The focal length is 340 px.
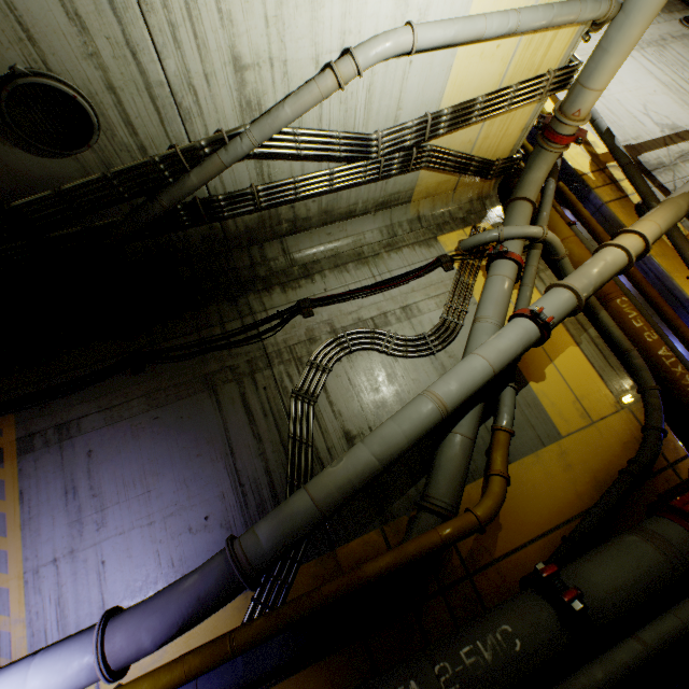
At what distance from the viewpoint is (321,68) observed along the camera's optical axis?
4.21 meters

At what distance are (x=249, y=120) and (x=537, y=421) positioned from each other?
6315 millimetres

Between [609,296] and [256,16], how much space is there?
7.25 metres

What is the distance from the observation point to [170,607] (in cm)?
356

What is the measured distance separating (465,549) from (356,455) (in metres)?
2.38

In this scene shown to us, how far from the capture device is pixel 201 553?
4793mm

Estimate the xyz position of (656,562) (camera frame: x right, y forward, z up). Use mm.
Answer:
(3592, 3971, -2513)

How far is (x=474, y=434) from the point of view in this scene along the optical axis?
501cm

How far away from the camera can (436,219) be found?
7.49m

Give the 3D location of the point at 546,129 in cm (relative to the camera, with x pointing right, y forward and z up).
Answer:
(373, 636, 397)

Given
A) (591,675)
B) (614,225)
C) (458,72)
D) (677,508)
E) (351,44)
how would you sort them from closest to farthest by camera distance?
(591,675)
(351,44)
(677,508)
(458,72)
(614,225)

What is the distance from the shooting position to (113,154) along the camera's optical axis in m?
4.15

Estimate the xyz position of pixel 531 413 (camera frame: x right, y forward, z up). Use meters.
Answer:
(3.20, 5.90, -1.19)

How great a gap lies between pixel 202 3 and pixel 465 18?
305 cm

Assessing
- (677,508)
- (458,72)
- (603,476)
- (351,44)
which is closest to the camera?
(351,44)

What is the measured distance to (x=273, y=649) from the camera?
12.7 ft

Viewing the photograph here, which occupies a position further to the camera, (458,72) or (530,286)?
(530,286)

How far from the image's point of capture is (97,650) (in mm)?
3332

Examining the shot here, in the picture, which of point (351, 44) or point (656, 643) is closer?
point (656, 643)

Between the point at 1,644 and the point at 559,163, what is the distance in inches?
498

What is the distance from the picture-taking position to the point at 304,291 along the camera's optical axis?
6.59 m

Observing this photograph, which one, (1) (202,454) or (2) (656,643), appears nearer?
(2) (656,643)

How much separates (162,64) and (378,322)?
4.55 metres
